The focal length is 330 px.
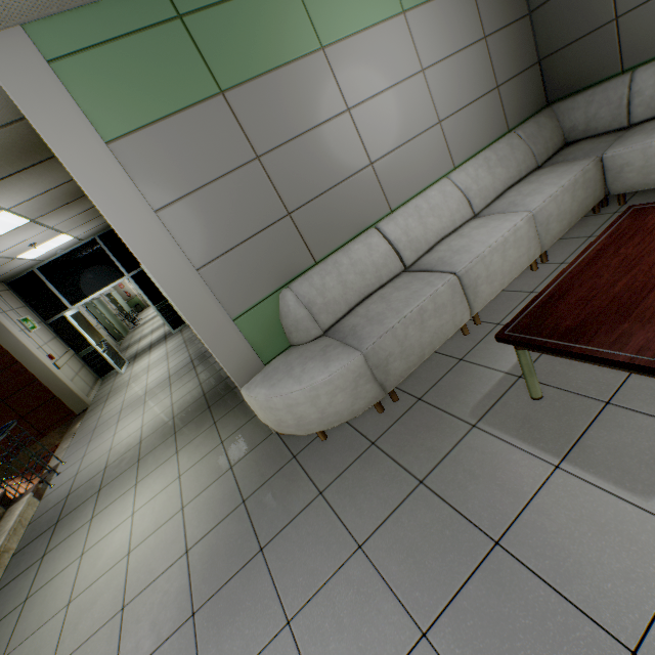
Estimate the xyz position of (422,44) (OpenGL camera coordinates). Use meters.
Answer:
(0.93, 2.78, -3.21)

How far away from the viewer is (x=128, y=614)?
86.5 inches

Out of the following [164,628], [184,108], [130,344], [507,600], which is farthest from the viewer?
[130,344]

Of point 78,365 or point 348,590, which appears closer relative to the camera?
point 348,590

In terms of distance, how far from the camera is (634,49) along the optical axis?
3.35m

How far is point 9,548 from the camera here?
3629mm

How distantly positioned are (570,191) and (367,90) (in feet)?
7.15

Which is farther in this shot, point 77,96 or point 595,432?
point 77,96

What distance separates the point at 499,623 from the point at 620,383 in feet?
4.68

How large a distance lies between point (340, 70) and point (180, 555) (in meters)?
4.15

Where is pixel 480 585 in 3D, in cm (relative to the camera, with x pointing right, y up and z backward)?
(66, -112, -142)

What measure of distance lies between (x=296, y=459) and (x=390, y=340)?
4.04 feet

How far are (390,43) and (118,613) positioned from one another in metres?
5.11

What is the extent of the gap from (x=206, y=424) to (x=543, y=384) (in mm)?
3491

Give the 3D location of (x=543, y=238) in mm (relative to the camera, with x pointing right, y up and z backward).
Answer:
(2058, 842, -3113)

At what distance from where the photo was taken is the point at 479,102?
3656 mm

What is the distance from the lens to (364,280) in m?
3.01

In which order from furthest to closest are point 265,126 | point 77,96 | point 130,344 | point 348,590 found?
point 130,344 > point 265,126 > point 77,96 > point 348,590

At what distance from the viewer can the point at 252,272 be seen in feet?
9.21

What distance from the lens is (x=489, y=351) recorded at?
2602 mm

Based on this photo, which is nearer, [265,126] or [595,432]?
[595,432]

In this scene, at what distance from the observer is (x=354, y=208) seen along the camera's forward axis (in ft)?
10.4

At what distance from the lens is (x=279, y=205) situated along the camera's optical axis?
2828mm
